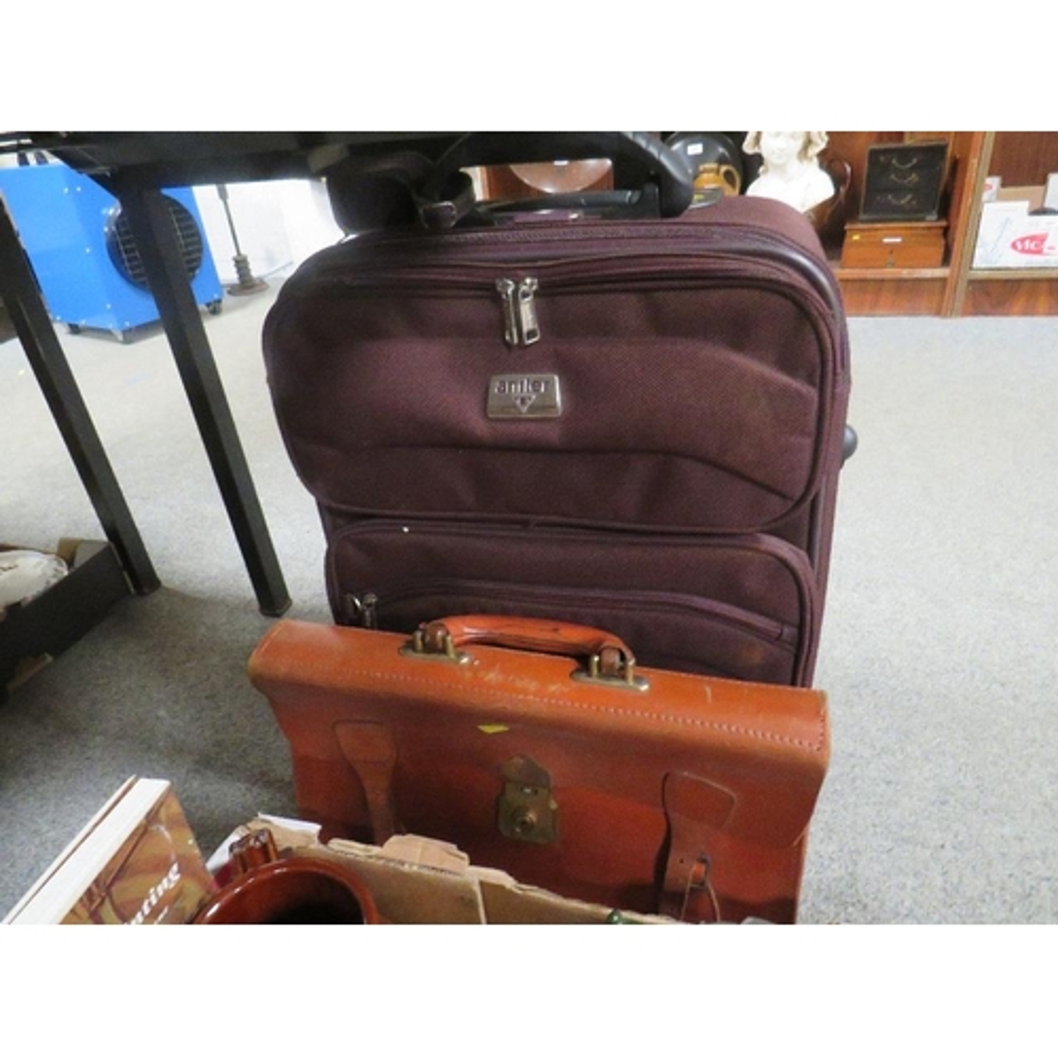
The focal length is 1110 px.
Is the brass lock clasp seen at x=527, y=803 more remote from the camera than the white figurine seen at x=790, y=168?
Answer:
No.
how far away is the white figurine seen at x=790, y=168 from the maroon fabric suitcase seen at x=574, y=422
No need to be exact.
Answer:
Approximately 1518 millimeters.
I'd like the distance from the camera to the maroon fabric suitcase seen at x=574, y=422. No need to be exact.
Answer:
Approximately 739 millimeters.
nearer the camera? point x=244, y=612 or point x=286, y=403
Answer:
Point x=286, y=403.
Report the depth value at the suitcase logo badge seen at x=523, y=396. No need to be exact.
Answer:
Approximately 741 millimeters.
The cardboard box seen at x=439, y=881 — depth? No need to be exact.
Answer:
Approximately 717 millimeters.
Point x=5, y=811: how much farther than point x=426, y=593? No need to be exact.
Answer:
Approximately 142 millimeters.
